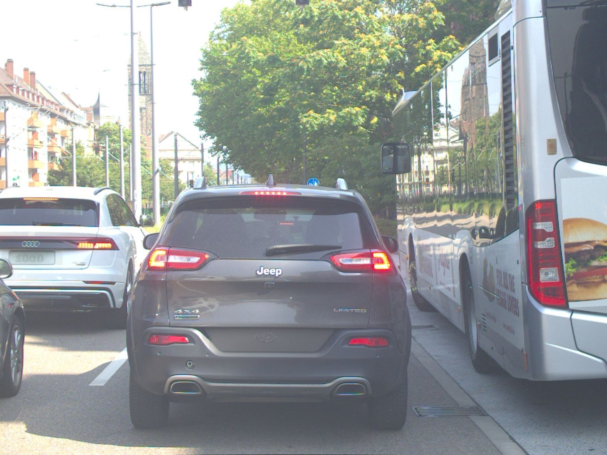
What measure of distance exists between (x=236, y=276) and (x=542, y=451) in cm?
218

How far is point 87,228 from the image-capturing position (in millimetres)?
14366

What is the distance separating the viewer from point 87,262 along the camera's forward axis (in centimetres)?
1426

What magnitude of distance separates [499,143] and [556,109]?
1.36 feet

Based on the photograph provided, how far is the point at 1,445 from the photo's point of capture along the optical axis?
8077 millimetres

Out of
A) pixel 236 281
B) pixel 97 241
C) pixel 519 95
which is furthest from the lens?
pixel 97 241

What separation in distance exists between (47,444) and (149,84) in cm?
3910

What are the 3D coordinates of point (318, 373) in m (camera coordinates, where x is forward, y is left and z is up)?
(7.87, -0.09, -0.88)

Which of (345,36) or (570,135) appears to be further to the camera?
(345,36)

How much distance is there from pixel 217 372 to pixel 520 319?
2346 millimetres

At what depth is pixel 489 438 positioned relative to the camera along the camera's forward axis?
27.4 feet

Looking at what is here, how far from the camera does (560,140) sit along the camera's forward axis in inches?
322

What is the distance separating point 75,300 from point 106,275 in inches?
17.1

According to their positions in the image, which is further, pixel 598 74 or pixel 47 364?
pixel 47 364

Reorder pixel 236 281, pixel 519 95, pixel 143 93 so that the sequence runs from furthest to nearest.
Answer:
1. pixel 143 93
2. pixel 519 95
3. pixel 236 281

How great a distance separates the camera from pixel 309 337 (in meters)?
7.91

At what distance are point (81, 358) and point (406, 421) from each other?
5.03 metres

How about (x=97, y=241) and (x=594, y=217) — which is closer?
(x=594, y=217)

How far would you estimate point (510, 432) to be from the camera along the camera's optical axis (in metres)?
8.63

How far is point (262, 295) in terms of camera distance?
7808 mm

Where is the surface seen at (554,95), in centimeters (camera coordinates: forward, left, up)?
(804, -155, 81)

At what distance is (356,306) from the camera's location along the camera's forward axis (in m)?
7.88

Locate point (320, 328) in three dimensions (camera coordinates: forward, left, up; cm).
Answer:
(785, -10, -60)
